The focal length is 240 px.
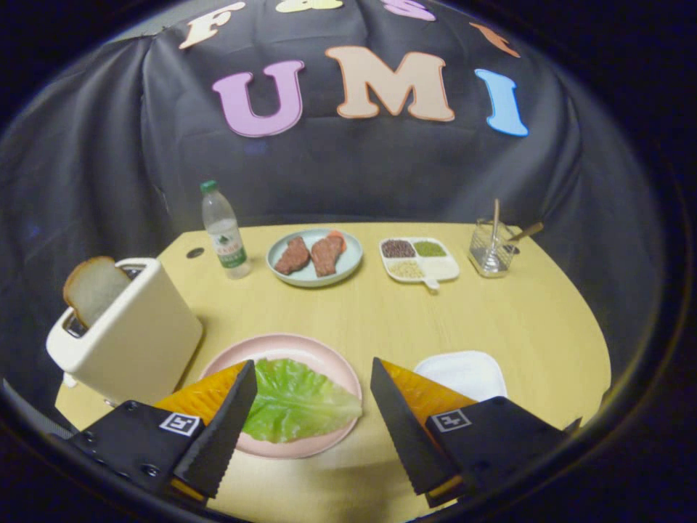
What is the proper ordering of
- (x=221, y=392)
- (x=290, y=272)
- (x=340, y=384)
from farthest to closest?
(x=290, y=272)
(x=340, y=384)
(x=221, y=392)

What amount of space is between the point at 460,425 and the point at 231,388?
0.105 metres

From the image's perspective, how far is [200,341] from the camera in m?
0.329

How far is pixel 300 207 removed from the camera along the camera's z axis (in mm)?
789

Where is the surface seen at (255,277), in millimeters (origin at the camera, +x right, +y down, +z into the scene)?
(-204, 40, 493)

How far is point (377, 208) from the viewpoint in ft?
2.575

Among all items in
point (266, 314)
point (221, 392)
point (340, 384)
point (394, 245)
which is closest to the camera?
point (221, 392)

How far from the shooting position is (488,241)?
1.528ft

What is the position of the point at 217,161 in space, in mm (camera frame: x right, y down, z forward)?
(-440, -408, 669)

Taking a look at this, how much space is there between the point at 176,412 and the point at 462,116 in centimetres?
90.2

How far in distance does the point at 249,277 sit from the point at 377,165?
54.1 centimetres

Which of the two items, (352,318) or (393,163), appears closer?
(352,318)

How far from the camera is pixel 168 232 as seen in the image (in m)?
0.757

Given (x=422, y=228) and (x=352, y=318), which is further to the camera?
(x=422, y=228)

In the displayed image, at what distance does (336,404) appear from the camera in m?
0.234

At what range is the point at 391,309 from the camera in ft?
1.341

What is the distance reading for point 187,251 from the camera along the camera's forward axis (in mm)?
620

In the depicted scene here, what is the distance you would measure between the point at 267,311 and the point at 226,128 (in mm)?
704

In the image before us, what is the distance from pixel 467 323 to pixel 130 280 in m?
0.544

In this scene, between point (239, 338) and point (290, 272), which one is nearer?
point (239, 338)

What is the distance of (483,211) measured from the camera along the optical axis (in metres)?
0.734

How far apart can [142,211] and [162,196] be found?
108 mm

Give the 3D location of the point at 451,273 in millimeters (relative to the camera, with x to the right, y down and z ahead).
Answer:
(220, 27, 475)
